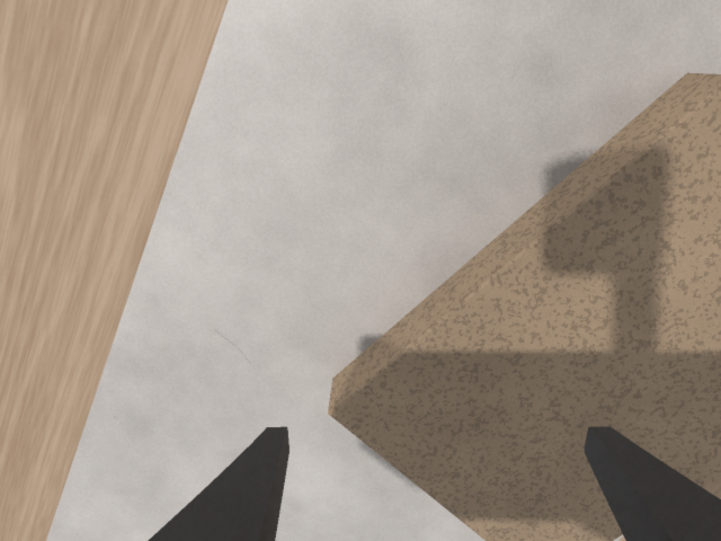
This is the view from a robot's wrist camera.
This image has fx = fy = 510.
Input: tell me up or down in the wrist image to point at the spot at pixel (479, 9)
Answer in JSON.
Output: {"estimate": "up"}
Input: how far sideways is the box located at (566, 339) from the tool tip
I need it in cm. Answer in JSON. Positive means right.
Output: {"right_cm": 5.3}
Input: How far should I advance the hand so its fingertips are level with the box located at (566, 339)? I need it in cm. Answer in JSON.
Output: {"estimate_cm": 5.3}
Input: Does the spot at pixel (341, 358) sit on the left-hand side of the gripper in this picture? Answer in JSON.
Output: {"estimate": true}
Input: Camera view: the spot at pixel (479, 9) left or right of the gripper? Answer in JSON.
Output: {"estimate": "right"}
Input: If you want to line up with the spot at pixel (638, 351), is it a left or a right move? Answer in JSON.
Output: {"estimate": "right"}
